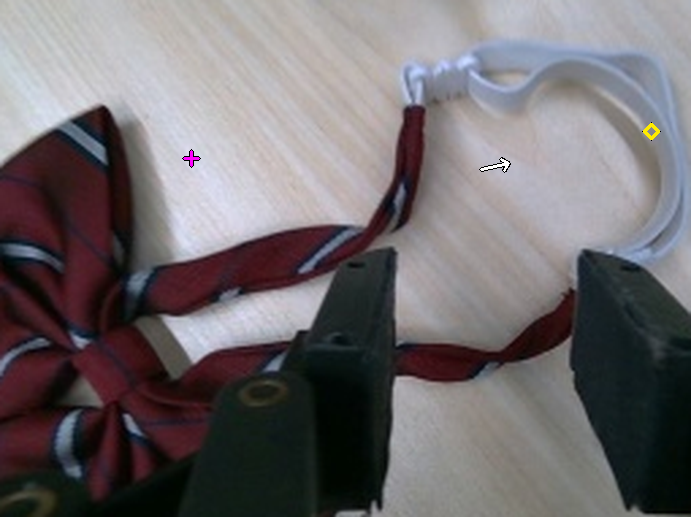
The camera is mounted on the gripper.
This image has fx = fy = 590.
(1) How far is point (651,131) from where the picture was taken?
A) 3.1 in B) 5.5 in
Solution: B) 5.5 in
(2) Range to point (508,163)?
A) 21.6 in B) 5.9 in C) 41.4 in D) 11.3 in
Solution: B) 5.9 in
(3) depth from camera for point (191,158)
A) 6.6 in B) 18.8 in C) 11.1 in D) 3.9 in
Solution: A) 6.6 in
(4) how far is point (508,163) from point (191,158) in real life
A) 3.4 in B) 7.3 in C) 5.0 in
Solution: A) 3.4 in
